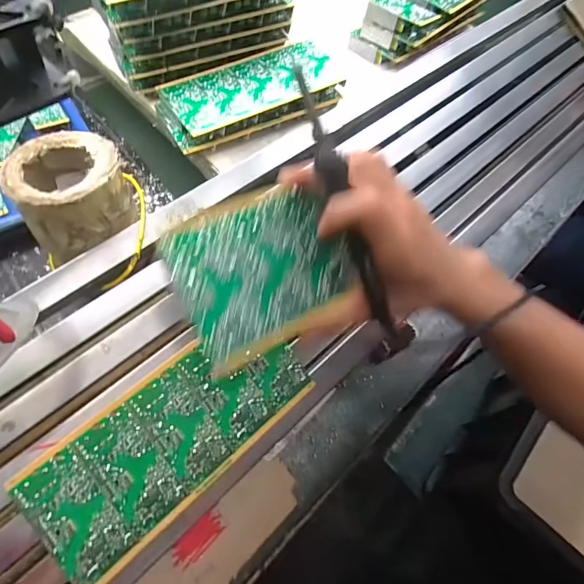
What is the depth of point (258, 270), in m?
0.262
